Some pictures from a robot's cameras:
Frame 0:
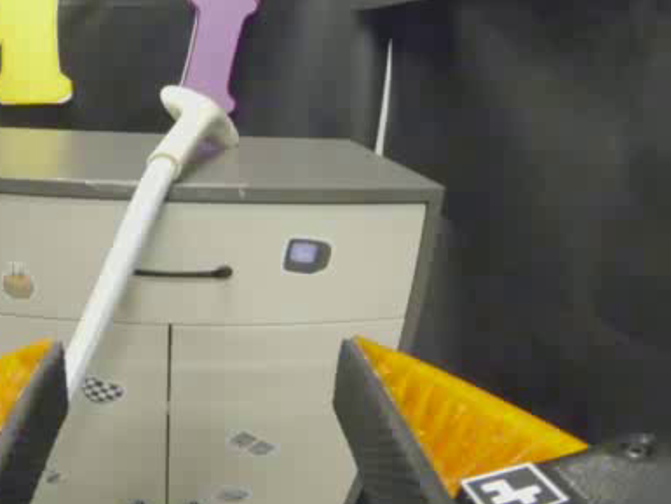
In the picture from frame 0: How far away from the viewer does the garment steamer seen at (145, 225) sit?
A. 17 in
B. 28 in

A

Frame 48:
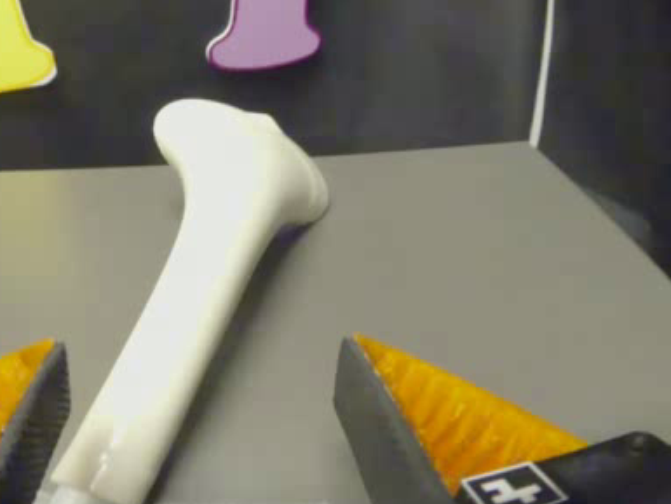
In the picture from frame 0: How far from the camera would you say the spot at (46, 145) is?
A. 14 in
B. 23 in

B

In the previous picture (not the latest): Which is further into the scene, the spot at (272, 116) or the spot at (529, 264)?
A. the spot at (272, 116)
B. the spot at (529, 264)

A

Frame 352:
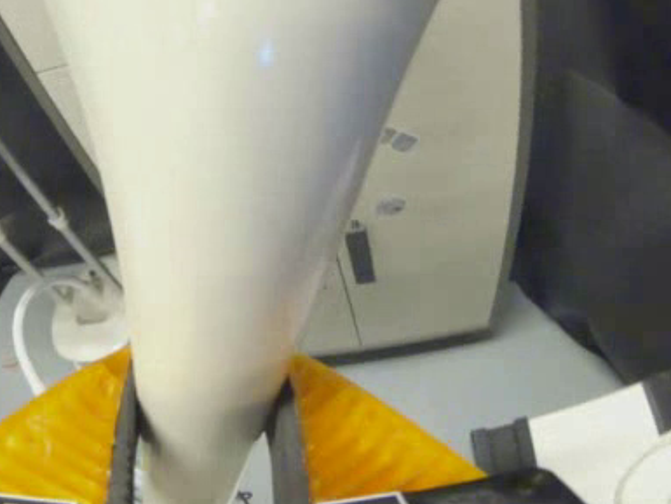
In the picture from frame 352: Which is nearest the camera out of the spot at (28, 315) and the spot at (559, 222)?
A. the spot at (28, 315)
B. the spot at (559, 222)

B

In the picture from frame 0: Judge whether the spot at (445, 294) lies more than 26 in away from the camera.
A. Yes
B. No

A

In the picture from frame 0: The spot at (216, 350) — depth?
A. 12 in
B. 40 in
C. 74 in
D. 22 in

D

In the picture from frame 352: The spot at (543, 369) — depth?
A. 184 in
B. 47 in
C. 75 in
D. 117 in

B

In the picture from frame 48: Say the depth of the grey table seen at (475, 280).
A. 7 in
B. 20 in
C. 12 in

C

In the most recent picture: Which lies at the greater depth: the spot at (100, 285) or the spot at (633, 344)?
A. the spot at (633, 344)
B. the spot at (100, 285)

B

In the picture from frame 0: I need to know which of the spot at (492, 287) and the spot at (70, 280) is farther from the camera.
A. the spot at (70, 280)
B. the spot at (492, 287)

B

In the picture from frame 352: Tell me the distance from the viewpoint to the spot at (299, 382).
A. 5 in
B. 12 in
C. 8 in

A

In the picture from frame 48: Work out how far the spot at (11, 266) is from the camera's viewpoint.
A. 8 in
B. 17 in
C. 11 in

C

